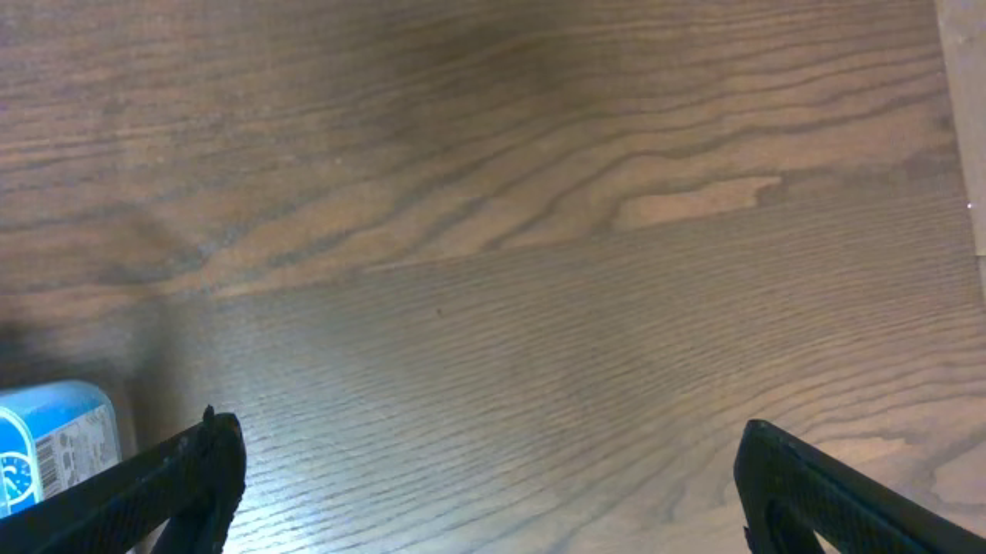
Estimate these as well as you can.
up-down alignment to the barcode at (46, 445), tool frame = Down 0.071 m.
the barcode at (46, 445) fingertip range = 0.203 m.
